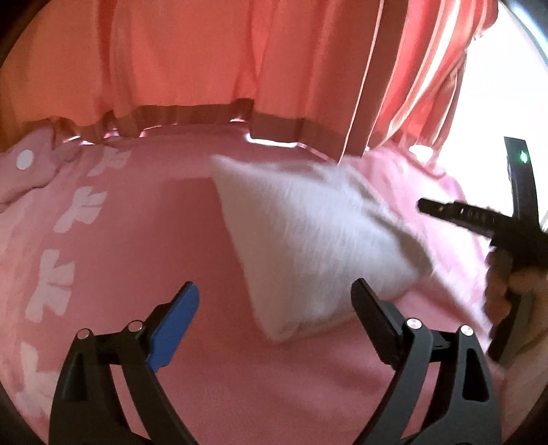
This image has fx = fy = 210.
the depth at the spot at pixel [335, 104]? About 41.9 centimetres
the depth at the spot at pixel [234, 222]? About 24.1 centimetres
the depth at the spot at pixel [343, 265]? About 17.5 centimetres
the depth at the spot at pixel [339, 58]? About 33.3 centimetres
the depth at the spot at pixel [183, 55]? About 31.6 centimetres
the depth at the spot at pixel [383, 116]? About 54.8 centimetres
